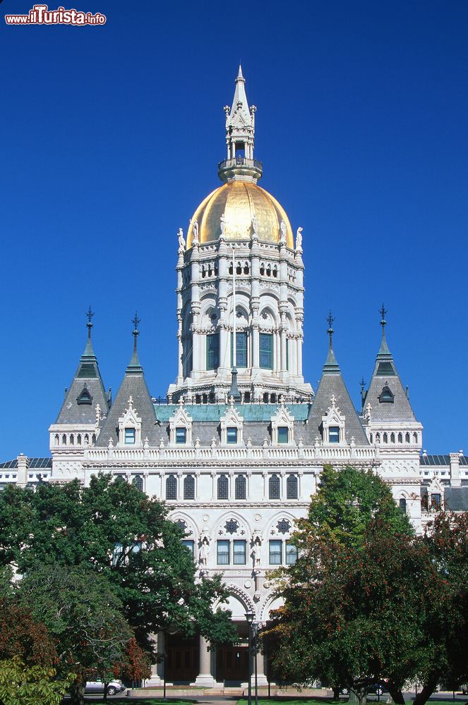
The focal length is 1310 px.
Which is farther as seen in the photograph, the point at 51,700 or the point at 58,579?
the point at 58,579

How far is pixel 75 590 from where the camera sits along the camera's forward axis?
70.9 meters

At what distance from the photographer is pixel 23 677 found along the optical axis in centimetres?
6131

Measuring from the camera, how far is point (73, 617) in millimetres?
69250

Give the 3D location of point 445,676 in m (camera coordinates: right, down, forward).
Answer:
(10.31, 15.84, 63.91)

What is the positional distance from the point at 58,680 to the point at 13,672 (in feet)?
16.2

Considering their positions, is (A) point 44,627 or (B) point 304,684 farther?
(B) point 304,684

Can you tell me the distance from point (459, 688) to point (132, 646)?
1854cm

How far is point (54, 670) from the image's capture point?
63.7 m

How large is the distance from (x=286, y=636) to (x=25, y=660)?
17097 mm

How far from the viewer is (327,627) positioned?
66.1m

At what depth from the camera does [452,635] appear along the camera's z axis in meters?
63.8

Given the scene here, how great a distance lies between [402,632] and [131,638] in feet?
57.3

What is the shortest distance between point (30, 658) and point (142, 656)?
12951mm

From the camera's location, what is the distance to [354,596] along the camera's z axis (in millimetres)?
66875

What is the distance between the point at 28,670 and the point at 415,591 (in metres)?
19.2

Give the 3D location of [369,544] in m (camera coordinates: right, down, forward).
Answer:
(7.08, 10.05, 68.38)

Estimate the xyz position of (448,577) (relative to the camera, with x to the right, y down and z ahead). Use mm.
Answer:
(10833, 11350, 66062)

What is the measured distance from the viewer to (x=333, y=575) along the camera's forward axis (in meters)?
70.1

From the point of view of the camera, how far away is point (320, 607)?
6756cm
